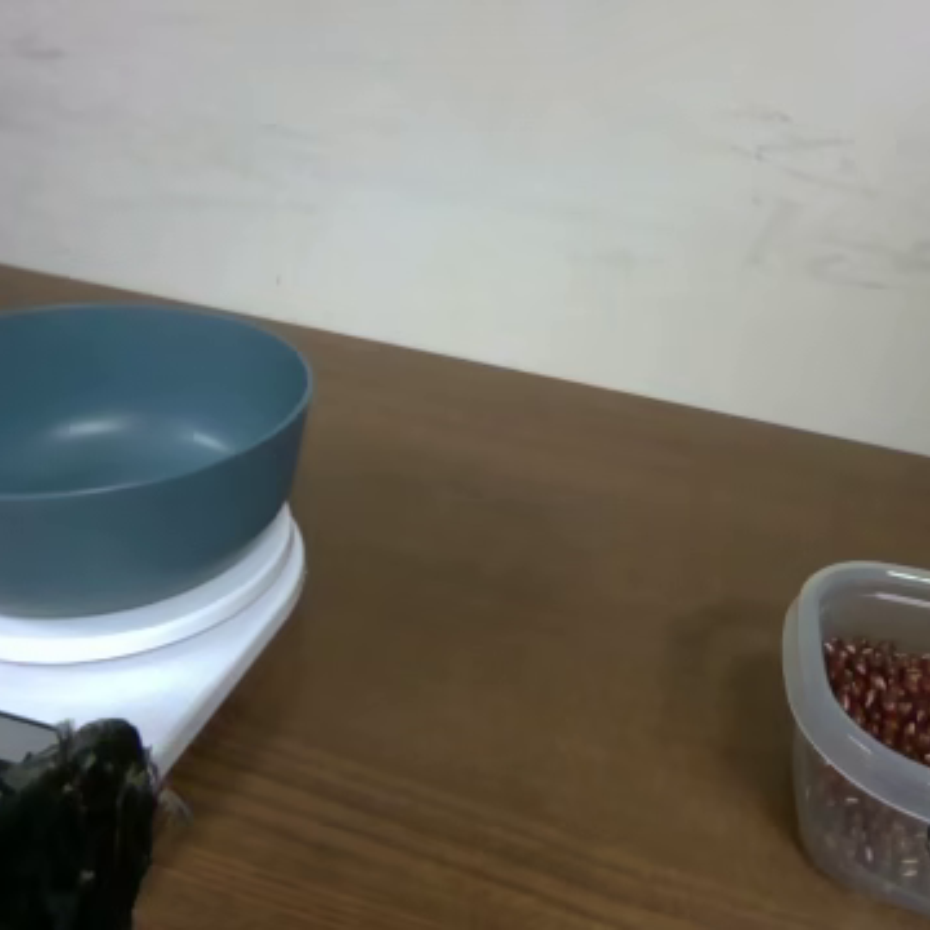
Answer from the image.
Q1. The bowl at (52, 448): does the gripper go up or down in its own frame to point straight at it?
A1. Down.

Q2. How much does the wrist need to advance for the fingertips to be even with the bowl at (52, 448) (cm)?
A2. About 27.1cm.

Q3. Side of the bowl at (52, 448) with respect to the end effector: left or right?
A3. Left.

